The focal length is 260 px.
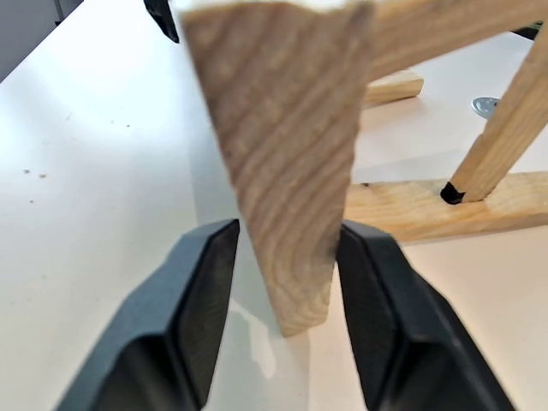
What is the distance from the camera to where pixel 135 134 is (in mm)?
245

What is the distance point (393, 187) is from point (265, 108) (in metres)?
0.15

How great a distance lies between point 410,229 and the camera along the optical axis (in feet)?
0.54

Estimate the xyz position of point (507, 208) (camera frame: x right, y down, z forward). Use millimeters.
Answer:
(155, -7, 174)

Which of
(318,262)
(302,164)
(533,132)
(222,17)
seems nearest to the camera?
(222,17)

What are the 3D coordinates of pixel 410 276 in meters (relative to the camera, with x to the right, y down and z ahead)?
(0.032, 0.014, 0.063)

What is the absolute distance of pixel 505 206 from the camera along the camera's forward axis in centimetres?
17.5

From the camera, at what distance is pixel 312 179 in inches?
2.78

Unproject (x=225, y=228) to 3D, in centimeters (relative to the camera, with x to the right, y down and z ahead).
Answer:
(-1.7, 0.3, 8.7)

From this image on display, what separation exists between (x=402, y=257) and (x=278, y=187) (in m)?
0.04

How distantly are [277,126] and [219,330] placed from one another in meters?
0.06

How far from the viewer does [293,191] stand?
72 millimetres

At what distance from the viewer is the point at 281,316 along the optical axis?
11.8 centimetres

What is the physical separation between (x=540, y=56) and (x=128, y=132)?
292 millimetres

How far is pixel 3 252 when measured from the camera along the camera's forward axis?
0.535 ft

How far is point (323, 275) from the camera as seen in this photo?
4.00 inches

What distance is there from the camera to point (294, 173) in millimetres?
68

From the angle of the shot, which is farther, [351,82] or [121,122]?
[121,122]

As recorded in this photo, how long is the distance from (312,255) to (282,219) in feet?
0.07

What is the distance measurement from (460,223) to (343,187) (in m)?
0.14

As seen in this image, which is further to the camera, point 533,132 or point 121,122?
point 121,122

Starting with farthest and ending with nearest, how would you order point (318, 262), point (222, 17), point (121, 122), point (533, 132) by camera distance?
point (121, 122)
point (533, 132)
point (318, 262)
point (222, 17)

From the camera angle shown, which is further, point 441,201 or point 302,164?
point 441,201
